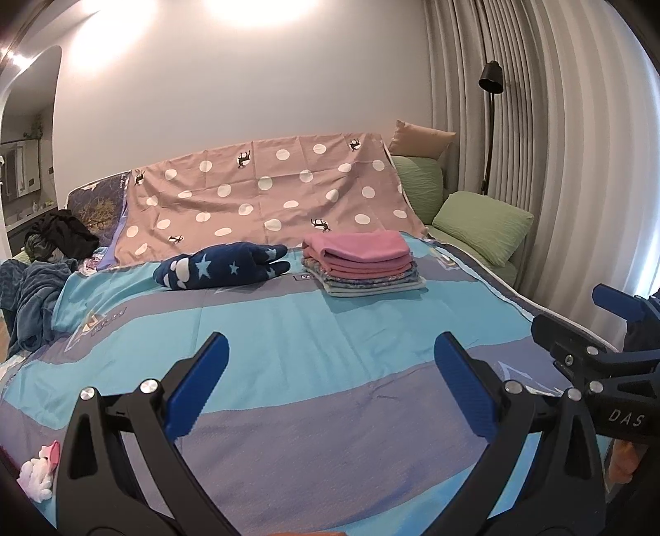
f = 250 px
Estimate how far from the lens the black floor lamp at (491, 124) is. ~103.8 centimetres.
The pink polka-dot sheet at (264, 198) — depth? ~112.6 centimetres.
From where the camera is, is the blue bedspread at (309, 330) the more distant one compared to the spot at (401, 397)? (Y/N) Y.
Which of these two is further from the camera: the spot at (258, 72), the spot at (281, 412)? The spot at (258, 72).
